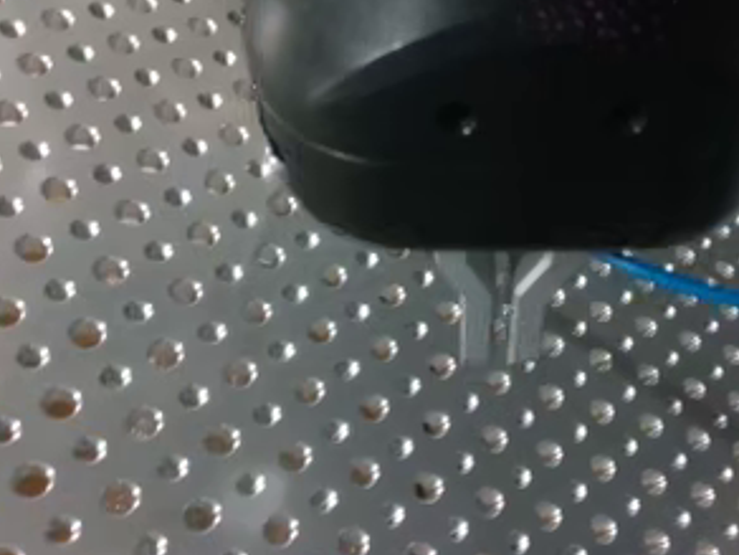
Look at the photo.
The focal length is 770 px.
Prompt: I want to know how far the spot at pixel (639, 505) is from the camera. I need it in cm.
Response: 24 centimeters.

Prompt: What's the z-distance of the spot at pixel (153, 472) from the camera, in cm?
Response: 20 centimeters.

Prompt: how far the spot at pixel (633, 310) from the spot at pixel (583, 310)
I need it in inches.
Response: 1 inch.

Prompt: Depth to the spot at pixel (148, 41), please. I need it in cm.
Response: 26 centimeters.

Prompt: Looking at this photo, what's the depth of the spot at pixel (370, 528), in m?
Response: 0.21 meters.

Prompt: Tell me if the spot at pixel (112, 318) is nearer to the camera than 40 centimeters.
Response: Yes.

